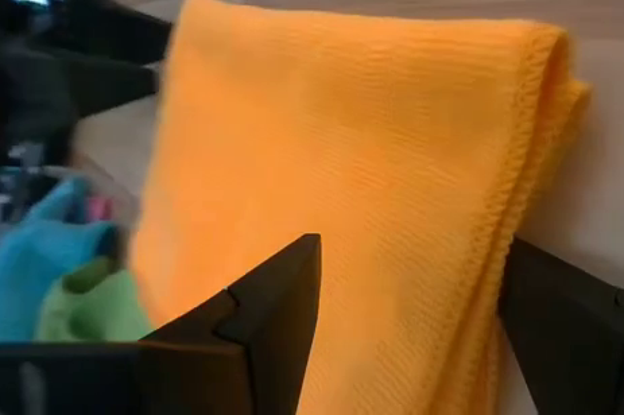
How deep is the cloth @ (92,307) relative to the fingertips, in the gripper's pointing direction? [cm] About 12.1 cm.
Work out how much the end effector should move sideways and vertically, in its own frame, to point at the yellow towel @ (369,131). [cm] 1.1 cm left, 2.3 cm up.
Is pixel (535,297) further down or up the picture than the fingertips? Down.
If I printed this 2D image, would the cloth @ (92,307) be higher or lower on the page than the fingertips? Lower.
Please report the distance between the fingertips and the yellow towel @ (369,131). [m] roughly 0.037 m
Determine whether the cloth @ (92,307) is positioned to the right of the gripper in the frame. No
